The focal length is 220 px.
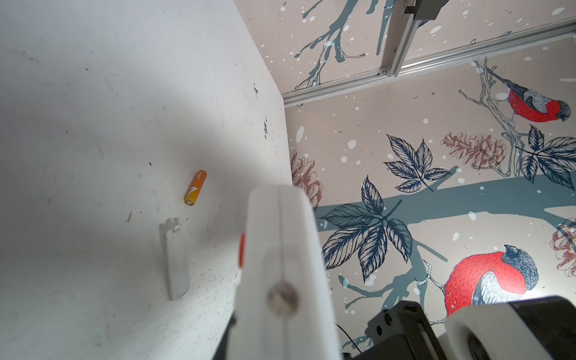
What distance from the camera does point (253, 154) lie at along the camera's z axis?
0.460m

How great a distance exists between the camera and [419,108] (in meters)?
0.818

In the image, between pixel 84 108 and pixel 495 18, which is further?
pixel 495 18

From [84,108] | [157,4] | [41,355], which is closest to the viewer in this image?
[41,355]

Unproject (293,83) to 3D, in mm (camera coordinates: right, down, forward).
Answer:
(17, -347, 859)

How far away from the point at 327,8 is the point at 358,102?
368 mm

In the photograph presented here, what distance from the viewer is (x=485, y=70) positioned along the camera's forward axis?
789 millimetres

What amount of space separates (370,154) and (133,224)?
2.608 feet

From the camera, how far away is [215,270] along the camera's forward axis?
27.1 cm

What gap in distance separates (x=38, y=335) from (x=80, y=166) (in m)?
0.085

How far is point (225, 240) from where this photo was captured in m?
0.304

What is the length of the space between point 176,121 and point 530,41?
1102mm

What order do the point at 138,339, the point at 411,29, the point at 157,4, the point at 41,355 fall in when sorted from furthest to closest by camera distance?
the point at 411,29
the point at 157,4
the point at 138,339
the point at 41,355

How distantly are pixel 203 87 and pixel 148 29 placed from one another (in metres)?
0.095

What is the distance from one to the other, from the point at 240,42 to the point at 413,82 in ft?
2.186

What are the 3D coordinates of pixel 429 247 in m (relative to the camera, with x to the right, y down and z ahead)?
(0.446, 0.198, 0.756)

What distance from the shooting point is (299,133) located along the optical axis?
36.10 inches

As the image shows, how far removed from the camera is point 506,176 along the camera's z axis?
72.9 cm

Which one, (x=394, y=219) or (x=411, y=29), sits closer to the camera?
(x=411, y=29)

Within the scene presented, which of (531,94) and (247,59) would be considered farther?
(531,94)

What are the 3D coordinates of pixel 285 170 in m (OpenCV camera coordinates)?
(-0.010, -0.029, 0.744)

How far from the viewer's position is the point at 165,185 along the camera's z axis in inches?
8.14

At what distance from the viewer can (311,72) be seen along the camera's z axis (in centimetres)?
81.2
